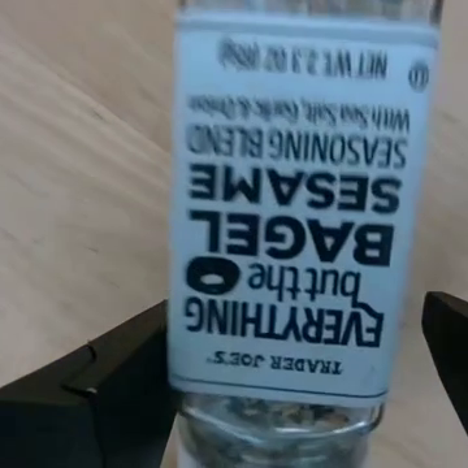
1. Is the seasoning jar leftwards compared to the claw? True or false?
True.
